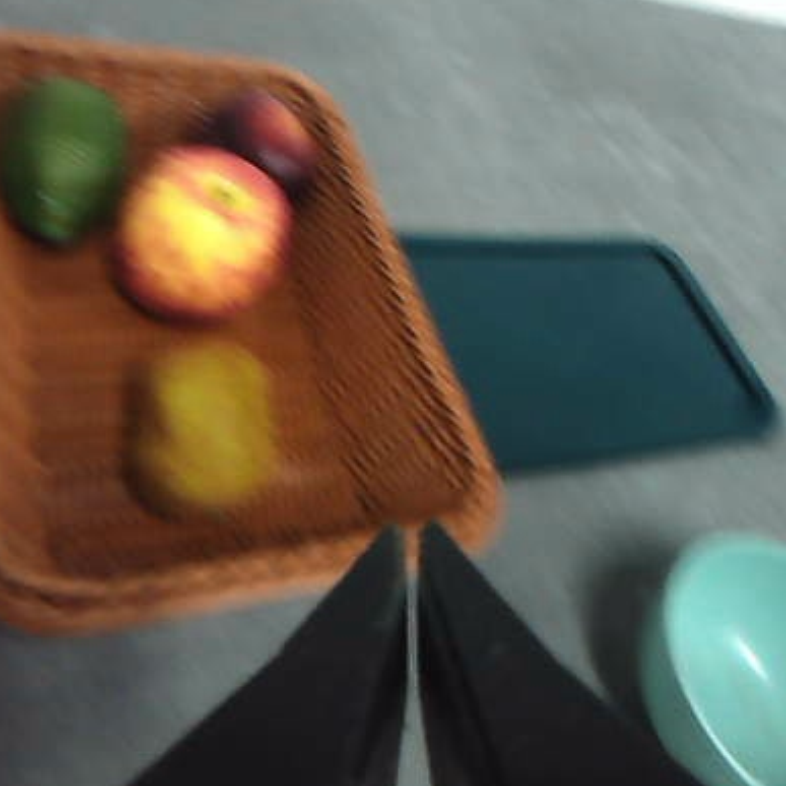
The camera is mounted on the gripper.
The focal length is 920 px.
Prompt: If the arm picks up the green fruit at x=57, y=155 and sets it down on the yellow-brown fruit at x=204, y=429, is its sideways motion in the image leftward?
Response: No.

Prompt: Scanning the camera image from right to left, does the green fruit at x=57, y=155 show up earlier than the gripper?
Response: No.

